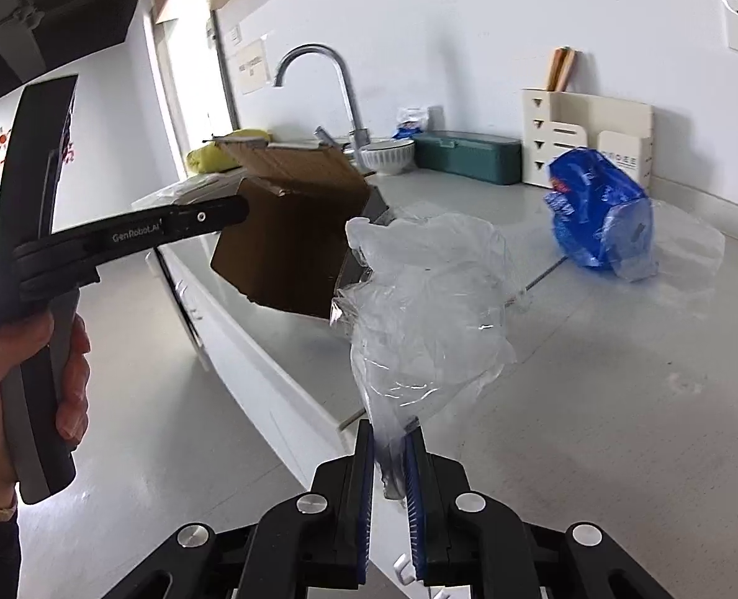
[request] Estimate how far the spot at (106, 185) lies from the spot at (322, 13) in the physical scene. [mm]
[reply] 4235
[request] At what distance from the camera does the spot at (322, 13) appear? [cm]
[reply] 88.5
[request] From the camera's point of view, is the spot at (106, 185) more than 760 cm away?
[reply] No
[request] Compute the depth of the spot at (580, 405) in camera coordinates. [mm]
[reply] 205
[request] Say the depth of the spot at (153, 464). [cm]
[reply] 120.0
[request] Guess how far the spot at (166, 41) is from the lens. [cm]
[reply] 240.2
